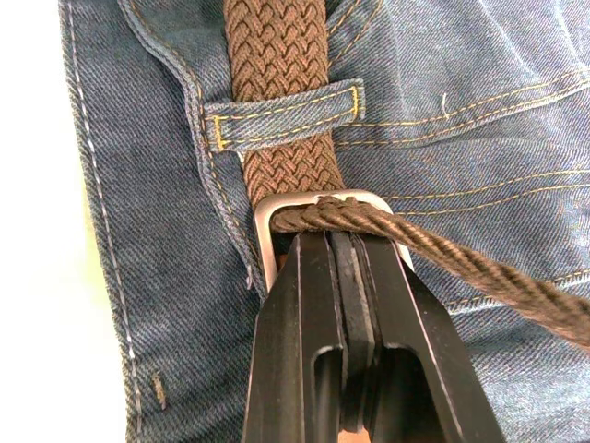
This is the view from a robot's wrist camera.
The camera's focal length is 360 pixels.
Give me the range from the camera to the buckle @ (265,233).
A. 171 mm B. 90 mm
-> B. 90 mm
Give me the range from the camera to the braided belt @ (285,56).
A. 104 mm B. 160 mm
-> A. 104 mm
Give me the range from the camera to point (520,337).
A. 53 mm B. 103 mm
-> B. 103 mm
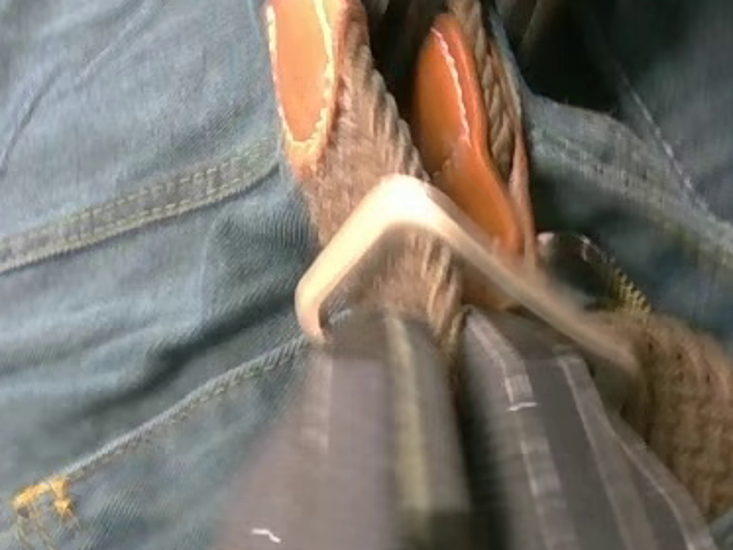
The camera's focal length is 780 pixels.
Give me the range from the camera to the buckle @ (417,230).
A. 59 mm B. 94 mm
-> B. 94 mm
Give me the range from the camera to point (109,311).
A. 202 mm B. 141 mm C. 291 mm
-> A. 202 mm
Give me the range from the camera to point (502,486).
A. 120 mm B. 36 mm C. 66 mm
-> C. 66 mm
